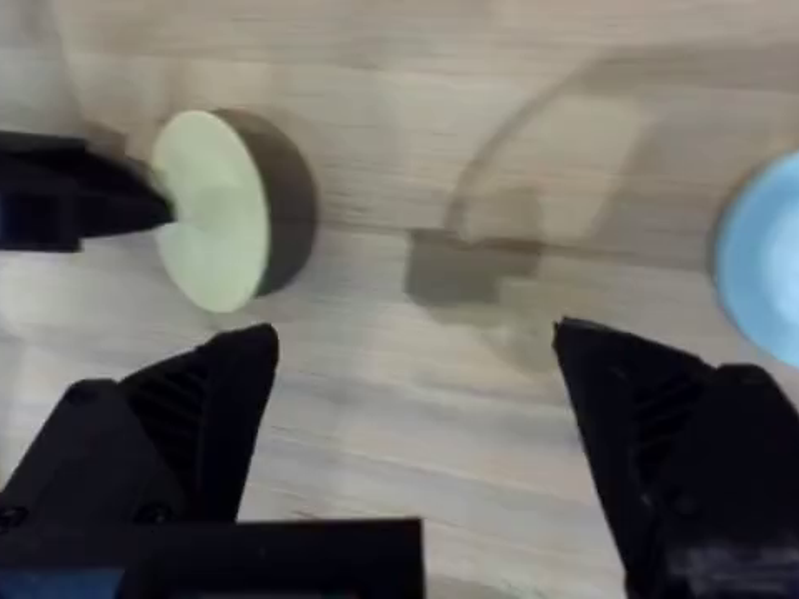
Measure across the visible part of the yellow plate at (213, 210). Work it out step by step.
Actual size ≈ 11.4 cm
Opposite edges: (206, 112), (216, 312)
Size in the image = sqrt((216 - 206)^2 + (312 - 112)^2) = 200 px
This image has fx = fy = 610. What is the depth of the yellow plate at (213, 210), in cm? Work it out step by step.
Depth = focal length * actual size / size in the image = 610 * 11.4 / 200 = 34.8 cm
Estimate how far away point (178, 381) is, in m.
0.157
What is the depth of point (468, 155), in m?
0.332
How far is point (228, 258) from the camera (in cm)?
34.7
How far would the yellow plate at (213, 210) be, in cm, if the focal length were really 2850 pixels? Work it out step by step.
Depth = focal length * actual size / size in the image = 2850 * 11.4 / 200 = 162.4 cm
